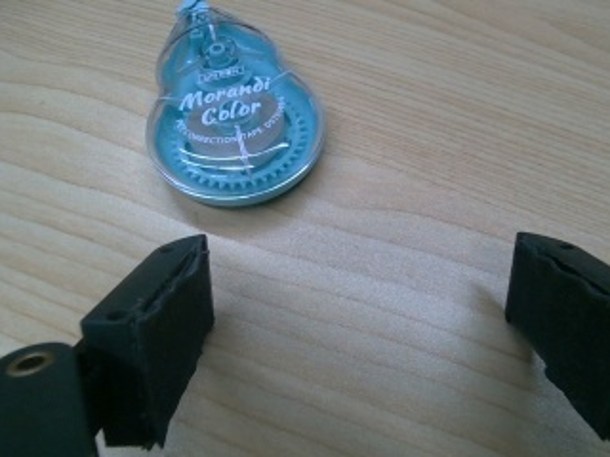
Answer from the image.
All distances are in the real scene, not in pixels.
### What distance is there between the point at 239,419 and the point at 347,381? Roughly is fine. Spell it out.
twenty-six millimetres

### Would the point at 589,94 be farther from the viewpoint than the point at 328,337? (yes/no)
yes

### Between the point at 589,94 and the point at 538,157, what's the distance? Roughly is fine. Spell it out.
thirty-eight millimetres

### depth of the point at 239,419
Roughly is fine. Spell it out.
ninety-four millimetres

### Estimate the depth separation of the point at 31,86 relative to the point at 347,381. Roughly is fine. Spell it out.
fifty-three millimetres

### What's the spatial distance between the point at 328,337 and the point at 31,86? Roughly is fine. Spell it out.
one hundred thirty-seven millimetres

